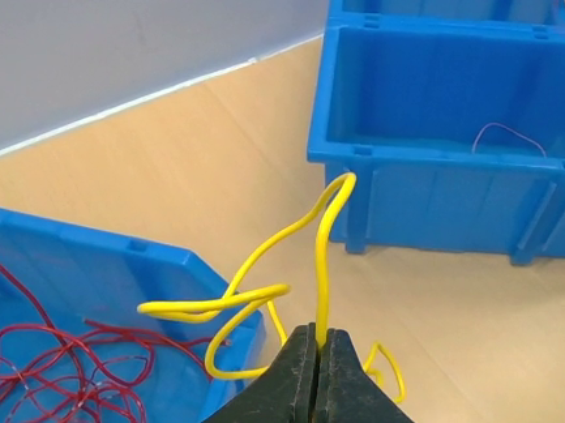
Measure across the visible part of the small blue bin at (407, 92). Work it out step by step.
True span ~ 17.7 cm
Edges: (465, 250), (477, 25)
Span in pixels = sqrt((477 - 465)**2 + (250 - 25)**2) = 225 px
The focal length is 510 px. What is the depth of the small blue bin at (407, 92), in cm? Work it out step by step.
Depth = focal length * true span / span in pixels = 510 * 17.7 / 225 = 40.1 cm
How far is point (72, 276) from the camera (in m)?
0.324
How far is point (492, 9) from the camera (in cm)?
52.5
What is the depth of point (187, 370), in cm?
36.1
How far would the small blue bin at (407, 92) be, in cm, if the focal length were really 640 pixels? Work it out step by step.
Depth = focal length * true span / span in pixels = 640 * 17.7 / 225 = 50.3 cm
